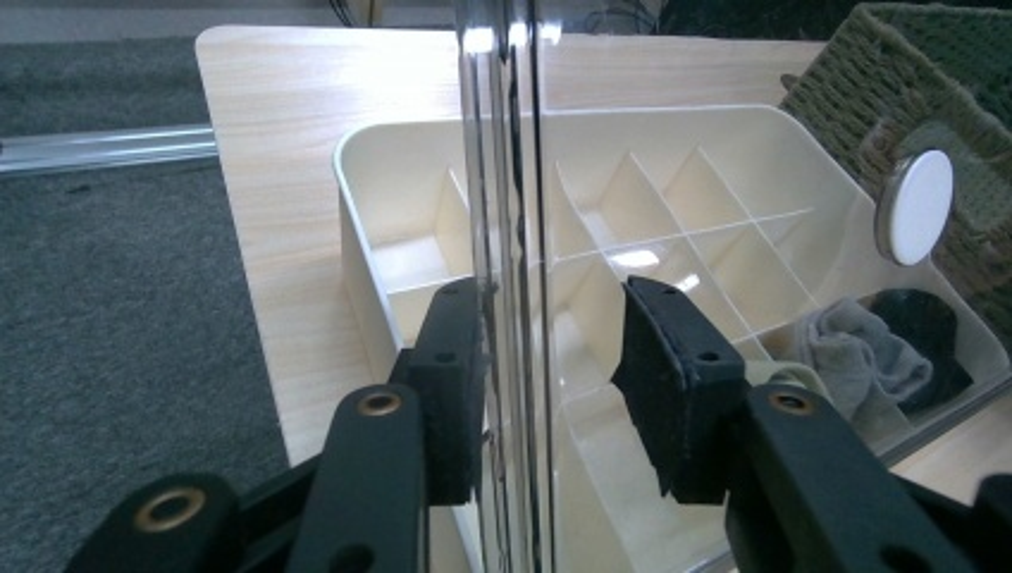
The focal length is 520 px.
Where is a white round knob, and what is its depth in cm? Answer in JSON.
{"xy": [920, 206], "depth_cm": 22.3}
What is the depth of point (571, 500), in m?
0.197
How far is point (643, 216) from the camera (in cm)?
30.4
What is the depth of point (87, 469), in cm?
71.1
